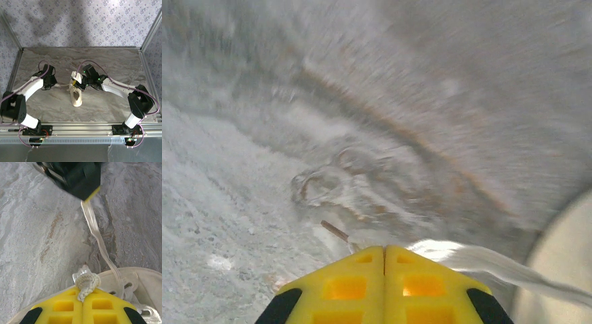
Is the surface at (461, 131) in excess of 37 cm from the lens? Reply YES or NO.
NO

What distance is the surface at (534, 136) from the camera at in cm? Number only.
17.4

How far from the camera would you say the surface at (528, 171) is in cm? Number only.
17.5

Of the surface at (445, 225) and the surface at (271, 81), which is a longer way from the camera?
surface at (445, 225)

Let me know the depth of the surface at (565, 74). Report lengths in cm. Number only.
17.4

